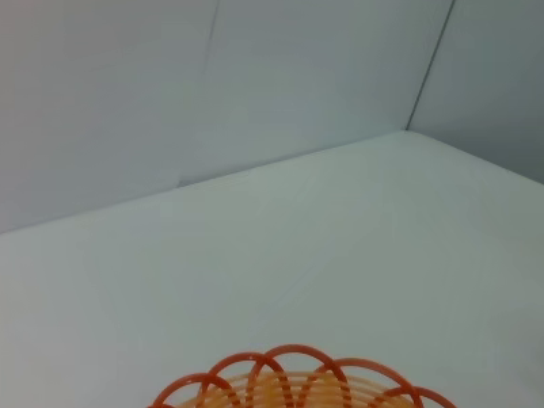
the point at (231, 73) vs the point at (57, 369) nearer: the point at (57, 369)
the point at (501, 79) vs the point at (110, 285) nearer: the point at (110, 285)
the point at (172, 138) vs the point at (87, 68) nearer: the point at (87, 68)
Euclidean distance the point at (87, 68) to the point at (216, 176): 186mm
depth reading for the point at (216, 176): 662mm
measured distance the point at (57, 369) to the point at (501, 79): 625mm
